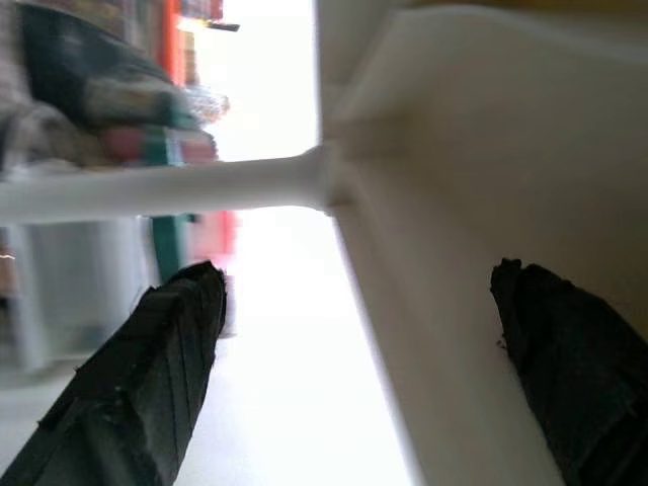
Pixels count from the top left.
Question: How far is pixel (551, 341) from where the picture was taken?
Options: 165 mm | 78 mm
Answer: 78 mm

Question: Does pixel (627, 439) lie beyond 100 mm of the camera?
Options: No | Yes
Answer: No

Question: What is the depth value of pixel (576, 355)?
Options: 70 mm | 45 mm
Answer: 70 mm

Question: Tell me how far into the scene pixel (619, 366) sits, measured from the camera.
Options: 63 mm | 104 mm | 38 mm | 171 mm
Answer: 63 mm

